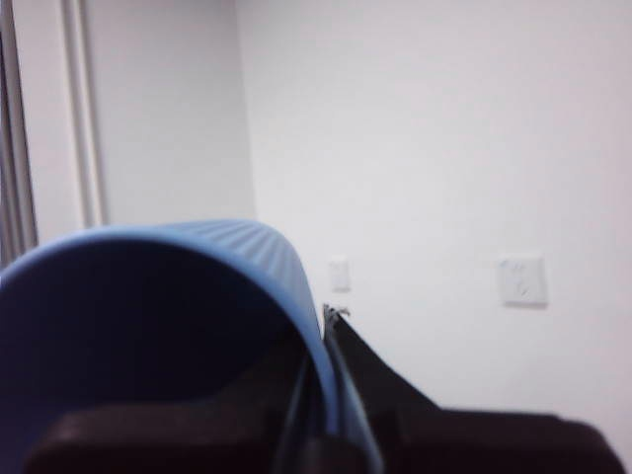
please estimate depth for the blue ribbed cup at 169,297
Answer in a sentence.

Looking through the camera, the blue ribbed cup at 169,297 is about 16.9 centimeters away.

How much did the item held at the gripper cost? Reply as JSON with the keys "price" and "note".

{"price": null, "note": "The photo doesn't show what the item cost, so I can't tell."}

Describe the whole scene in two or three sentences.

A blue, ribbed, hollow object with a dark interior fills the lower left, next to the dark fingers of a gripper. Behind it is a plain, pale wall with two small white plates that look like a switch or sockets. Pale vertical pipes run up the wall on the left, beside some greyish vertical folds or strips at the edge.

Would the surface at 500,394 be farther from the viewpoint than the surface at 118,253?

yep

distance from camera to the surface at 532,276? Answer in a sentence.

In this image, the depth of the surface at 532,276 is roughly 80.9 centimeters.

